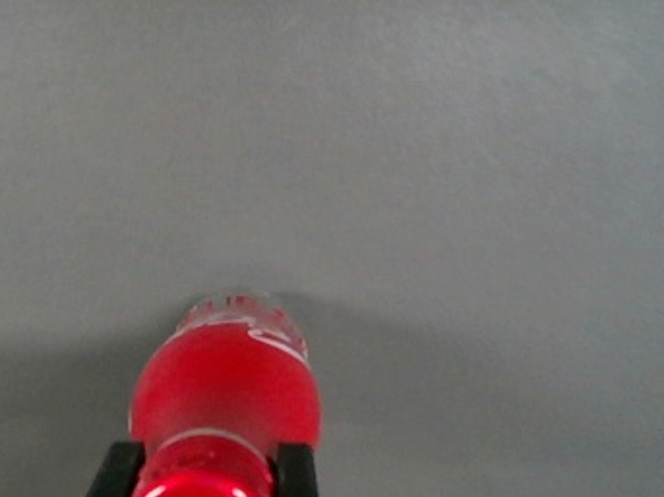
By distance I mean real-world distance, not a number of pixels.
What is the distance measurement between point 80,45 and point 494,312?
0.219 metres

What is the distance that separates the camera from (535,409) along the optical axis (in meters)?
0.345

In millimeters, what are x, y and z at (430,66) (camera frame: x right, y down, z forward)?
(42, -80, 331)

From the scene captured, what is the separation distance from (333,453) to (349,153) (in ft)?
0.441

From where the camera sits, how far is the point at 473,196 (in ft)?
1.103

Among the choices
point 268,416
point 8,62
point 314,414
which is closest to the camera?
point 268,416

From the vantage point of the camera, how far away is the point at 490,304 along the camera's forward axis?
34.0cm

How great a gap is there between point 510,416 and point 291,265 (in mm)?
118

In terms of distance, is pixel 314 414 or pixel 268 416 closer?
pixel 268 416

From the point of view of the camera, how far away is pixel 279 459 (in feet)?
0.458

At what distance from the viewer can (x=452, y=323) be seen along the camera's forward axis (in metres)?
0.339

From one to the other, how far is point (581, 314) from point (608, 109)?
0.297 feet

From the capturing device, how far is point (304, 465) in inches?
5.43

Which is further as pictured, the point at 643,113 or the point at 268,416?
the point at 643,113

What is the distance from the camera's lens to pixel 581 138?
0.338m

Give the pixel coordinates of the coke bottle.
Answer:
(221, 422)

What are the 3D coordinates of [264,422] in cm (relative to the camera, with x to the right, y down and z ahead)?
(-1.5, 3.7, 15.8)

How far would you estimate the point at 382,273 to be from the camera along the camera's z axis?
1.101 ft
